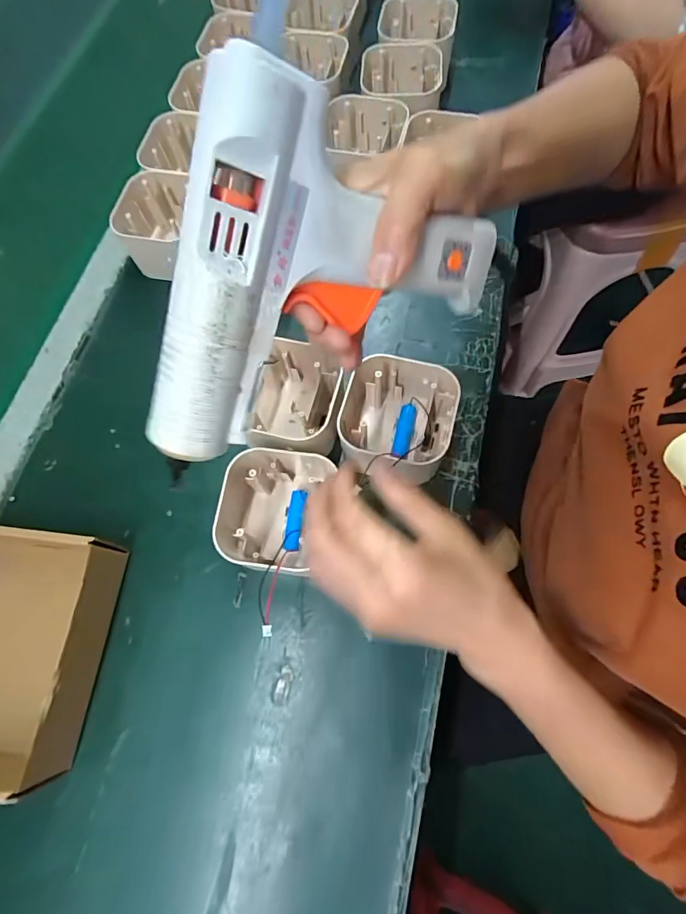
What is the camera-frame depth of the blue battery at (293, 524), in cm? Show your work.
Edge pixels: (299, 489), (289, 552)
True size across the view ~ 5.3 cm
Size in the image = sqrt((299 - 289)**2 + (552 - 489)**2) = 64 px
Focal length ~ 450 px
Distance from the camera = focal length * true size / size in the image = 450 * 5.3 / 64 = 37.3 cm
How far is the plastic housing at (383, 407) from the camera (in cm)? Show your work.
Edge pixels: (388, 354), (363, 474)
True size across the view ~ 10.4 cm
Size in the image = sqrt((388 - 363)**2 + (474 - 354)**2) = 123 px
Distance from the camera = focal length * true size / size in the image = 450 * 10.4 / 123 = 38.0 cm
